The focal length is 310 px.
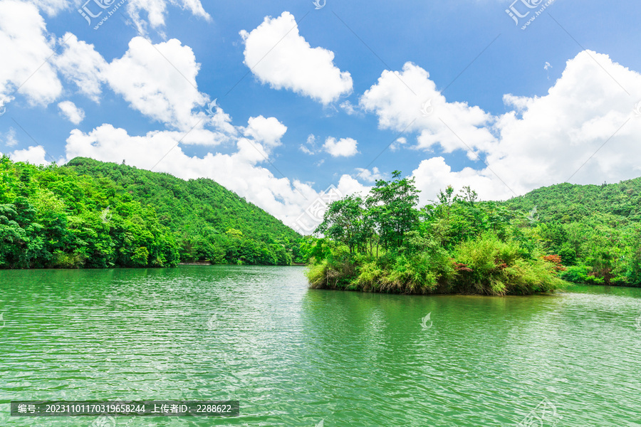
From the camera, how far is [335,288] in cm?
3838

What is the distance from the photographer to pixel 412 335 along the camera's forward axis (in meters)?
14.7

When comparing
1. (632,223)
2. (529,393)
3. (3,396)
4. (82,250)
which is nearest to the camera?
(3,396)

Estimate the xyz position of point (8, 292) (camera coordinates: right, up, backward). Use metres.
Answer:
(-22.62, -5.71, -22.73)

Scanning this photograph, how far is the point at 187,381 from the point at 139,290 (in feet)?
79.0

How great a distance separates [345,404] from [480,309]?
19.8 meters

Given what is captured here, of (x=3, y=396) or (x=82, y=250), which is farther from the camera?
(x=82, y=250)

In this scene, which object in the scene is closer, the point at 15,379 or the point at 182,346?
the point at 15,379

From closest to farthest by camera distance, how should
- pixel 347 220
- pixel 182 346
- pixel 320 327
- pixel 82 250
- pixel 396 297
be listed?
1. pixel 182 346
2. pixel 320 327
3. pixel 396 297
4. pixel 347 220
5. pixel 82 250

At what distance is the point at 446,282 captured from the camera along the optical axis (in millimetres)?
34500

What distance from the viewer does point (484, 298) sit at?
31.0 metres

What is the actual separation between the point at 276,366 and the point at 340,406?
3.32 m

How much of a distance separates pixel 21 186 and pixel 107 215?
16.1 metres

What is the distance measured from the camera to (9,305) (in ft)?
58.2

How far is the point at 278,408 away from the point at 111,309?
1558 cm

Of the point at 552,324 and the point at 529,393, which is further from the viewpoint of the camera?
the point at 552,324

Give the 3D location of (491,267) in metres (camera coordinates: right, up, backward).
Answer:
(17.89, -5.62, -32.72)

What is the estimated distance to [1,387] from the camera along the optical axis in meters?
7.71

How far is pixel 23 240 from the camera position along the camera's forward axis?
1768 inches

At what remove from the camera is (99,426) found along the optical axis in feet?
21.0

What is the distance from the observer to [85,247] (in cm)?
5653

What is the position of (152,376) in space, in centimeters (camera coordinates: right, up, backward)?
(-479, -465, -895)

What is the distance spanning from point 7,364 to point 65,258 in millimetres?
55742
